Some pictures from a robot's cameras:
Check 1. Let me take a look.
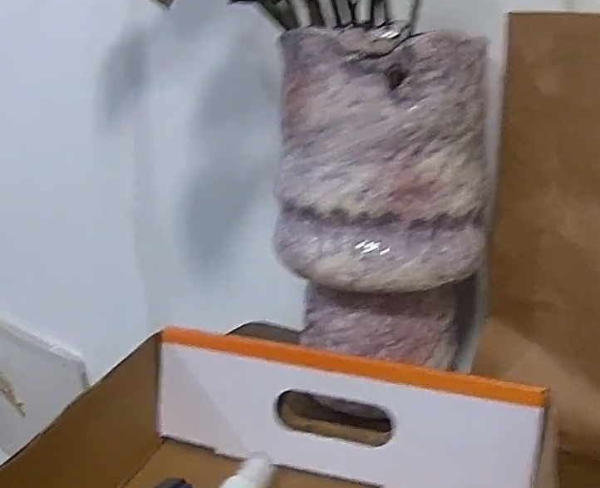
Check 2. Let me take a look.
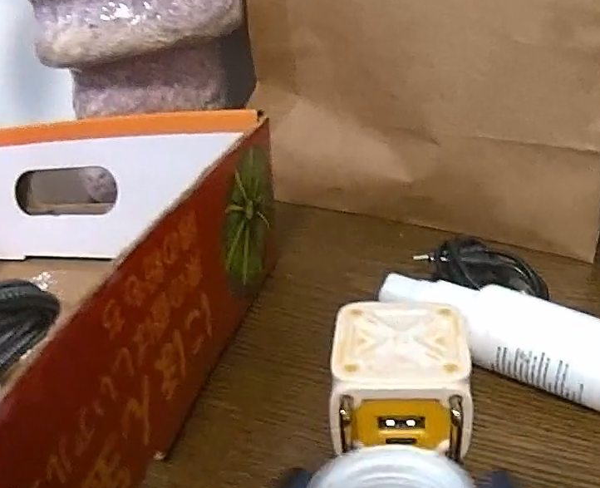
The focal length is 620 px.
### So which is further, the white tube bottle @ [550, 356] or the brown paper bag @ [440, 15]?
the brown paper bag

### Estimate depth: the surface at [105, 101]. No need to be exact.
34 cm

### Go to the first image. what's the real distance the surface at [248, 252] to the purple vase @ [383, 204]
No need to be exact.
26 cm

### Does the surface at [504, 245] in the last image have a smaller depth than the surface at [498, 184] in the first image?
yep

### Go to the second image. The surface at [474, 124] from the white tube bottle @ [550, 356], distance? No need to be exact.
13 cm

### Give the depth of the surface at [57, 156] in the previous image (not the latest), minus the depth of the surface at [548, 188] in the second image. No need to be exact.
46 cm

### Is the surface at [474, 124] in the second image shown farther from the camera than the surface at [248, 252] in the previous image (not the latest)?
nope

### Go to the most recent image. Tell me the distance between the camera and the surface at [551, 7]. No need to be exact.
24 cm

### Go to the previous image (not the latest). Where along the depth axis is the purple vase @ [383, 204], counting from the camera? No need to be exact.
33 cm

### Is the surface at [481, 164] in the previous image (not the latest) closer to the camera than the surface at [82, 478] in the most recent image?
nope

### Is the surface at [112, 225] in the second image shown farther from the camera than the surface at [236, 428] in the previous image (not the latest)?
nope

